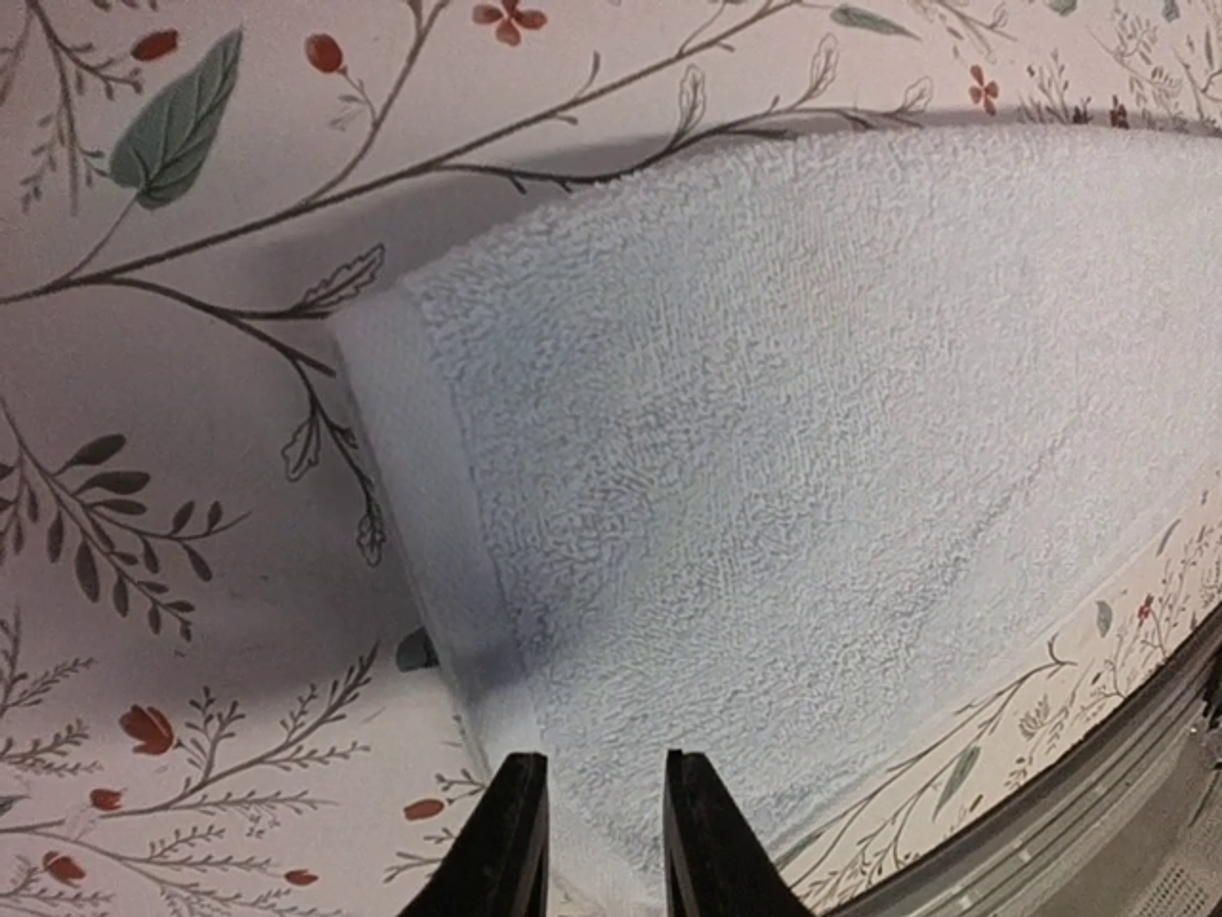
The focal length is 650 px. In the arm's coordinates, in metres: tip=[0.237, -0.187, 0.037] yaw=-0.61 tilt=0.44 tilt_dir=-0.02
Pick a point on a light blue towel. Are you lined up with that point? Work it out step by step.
Light blue towel: at (760, 438)
Going straight down, the gripper lands at: (546, 678)
Offset right in the picture ≈ 0.046 m
Offset up in the picture ≈ 0.046 m
Picture right, in the arm's axes = (cos(yaw), sin(yaw)) = (cos(-0.61), sin(-0.61)) = (0.820, -0.573)
Picture up, in the arm's axes = (-sin(yaw), cos(yaw)) = (0.573, 0.820)
Move = offset right · picture right + offset up · picture up = 0.046 · (0.820, -0.573) + 0.046 · (0.573, 0.820) = (0.064, 0.011) m
New position = tip + move = (0.237, -0.187) + (0.064, 0.011) = (0.301, -0.176) m
Length of the move = √(0.064² + 0.011²) = 0.065 m
Lined up (within 0.02 m)? 0.065 ≥ 0.02, so no
